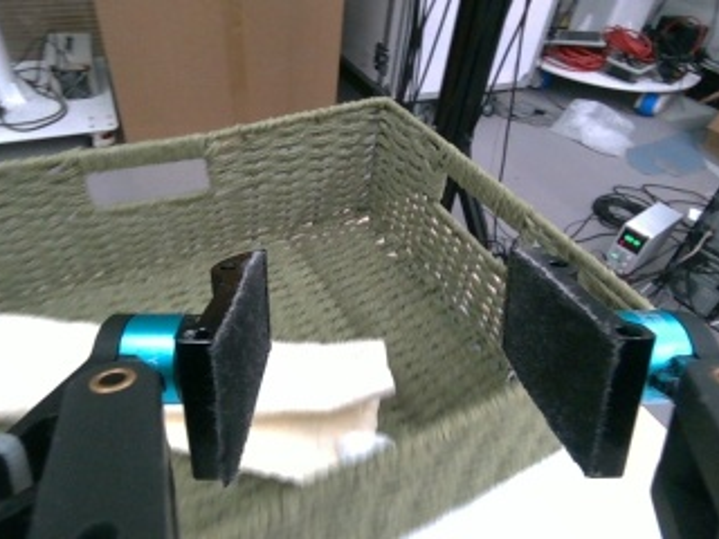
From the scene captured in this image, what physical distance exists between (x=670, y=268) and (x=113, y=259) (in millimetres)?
1439

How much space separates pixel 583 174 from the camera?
6.326ft

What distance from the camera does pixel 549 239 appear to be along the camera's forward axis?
10.68 inches

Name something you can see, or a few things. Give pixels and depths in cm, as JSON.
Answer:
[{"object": "cloth", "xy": [30, 360], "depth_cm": 27.2}, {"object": "basket", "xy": [311, 169], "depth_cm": 39.0}]

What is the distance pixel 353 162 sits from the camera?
1.337ft

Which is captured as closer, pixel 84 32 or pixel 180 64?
pixel 180 64

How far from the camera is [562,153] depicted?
6.673ft

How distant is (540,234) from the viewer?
275 mm

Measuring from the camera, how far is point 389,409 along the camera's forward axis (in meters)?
0.306

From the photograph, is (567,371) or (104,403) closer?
(104,403)

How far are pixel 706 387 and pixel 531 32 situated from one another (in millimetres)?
2165

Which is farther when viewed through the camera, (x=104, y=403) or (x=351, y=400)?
(x=351, y=400)

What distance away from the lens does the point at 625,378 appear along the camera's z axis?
6.9 cm

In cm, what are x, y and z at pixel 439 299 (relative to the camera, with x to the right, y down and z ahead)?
(6.1, 2.3, 38.1)

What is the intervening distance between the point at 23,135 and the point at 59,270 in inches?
64.03

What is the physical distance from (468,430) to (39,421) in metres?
0.155

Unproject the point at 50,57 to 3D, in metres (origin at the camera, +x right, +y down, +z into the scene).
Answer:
(-1.225, -0.843, 1.861)

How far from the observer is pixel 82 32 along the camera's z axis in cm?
203.5
